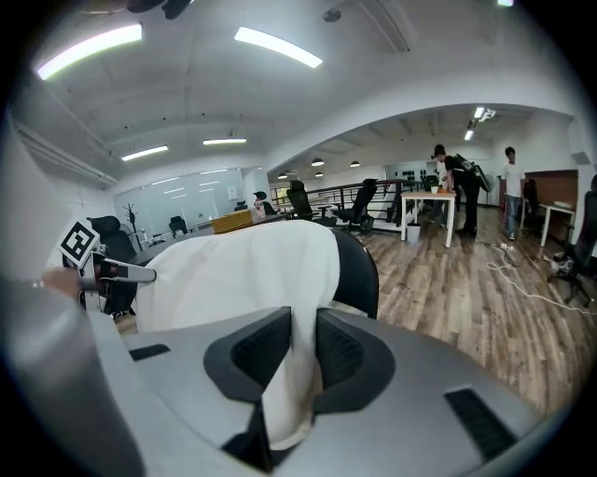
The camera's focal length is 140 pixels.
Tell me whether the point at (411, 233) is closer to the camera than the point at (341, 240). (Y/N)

N

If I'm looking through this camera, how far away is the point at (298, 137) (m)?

3.32 m

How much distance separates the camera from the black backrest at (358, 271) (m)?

0.30 m

